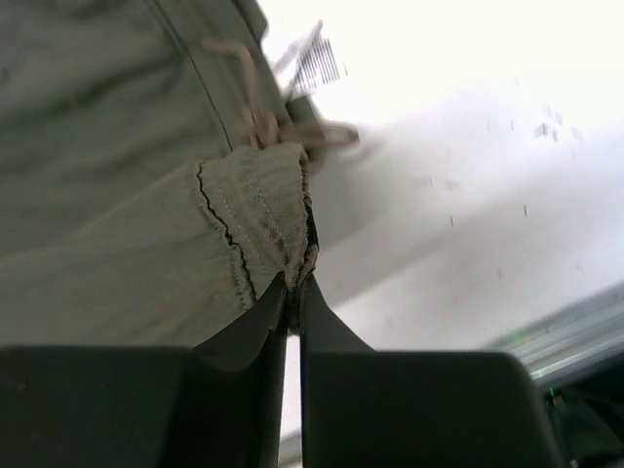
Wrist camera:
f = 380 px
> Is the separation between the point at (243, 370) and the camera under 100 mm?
Yes.
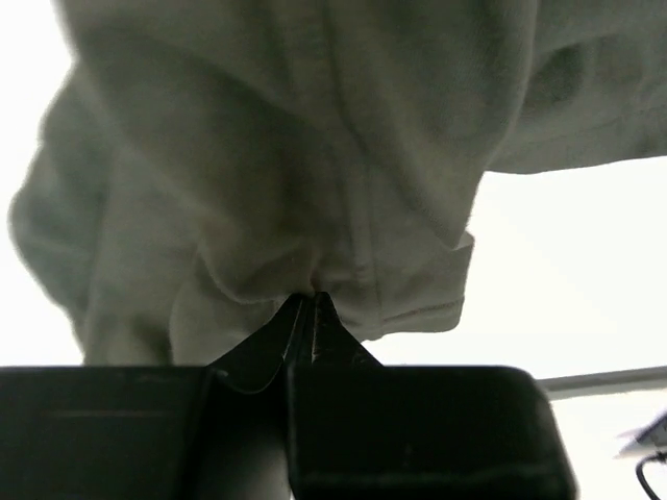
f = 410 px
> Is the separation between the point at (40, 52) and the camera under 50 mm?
No.
